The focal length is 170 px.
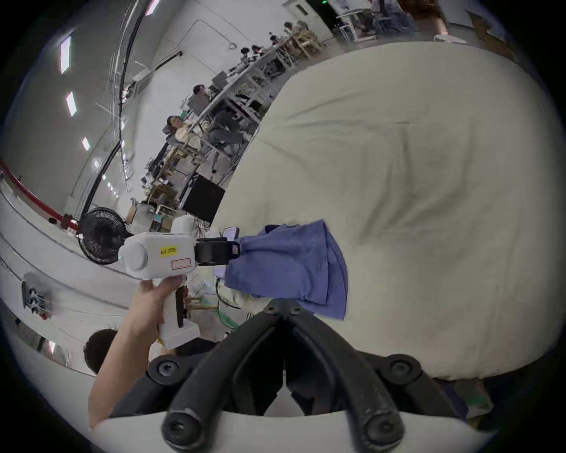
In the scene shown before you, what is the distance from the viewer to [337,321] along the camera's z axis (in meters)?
0.247

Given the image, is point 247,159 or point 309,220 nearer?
point 309,220

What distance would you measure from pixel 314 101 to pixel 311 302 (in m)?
0.705

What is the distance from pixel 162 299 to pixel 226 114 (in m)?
2.448

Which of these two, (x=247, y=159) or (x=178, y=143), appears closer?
(x=247, y=159)

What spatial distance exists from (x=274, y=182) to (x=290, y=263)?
0.256 m

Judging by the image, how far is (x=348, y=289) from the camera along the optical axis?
0.259 m

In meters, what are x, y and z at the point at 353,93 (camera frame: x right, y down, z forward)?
(0.251, -0.471, 0.434)

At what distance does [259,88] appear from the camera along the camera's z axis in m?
1.252

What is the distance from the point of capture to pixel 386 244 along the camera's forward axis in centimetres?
24.4

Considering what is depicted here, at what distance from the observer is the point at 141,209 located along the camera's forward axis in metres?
3.082

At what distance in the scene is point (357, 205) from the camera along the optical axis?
0.991 ft

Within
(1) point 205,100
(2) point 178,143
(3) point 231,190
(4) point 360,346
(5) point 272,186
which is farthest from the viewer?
(2) point 178,143

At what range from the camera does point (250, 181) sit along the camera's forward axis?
587mm

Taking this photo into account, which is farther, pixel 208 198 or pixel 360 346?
pixel 208 198

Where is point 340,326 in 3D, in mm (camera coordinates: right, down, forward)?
(98, 168, 239)

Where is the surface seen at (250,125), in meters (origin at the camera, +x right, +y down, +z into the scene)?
(-0.524, -1.637, 2.368)

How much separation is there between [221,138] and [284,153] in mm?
1850

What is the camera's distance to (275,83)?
2.952 meters

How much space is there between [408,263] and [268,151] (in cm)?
57.7

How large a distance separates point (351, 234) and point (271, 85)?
13.458 feet

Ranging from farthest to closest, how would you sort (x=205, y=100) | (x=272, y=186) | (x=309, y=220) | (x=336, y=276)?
(x=205, y=100)
(x=272, y=186)
(x=309, y=220)
(x=336, y=276)

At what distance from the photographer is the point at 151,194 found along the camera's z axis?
11.177ft
